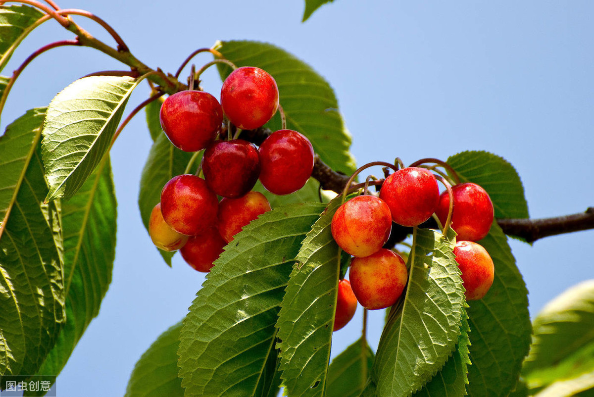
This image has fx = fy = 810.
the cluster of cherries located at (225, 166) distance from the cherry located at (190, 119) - 2.1 cm
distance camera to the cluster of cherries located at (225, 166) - 27.9 cm
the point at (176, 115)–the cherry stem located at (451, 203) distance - 10.0 cm
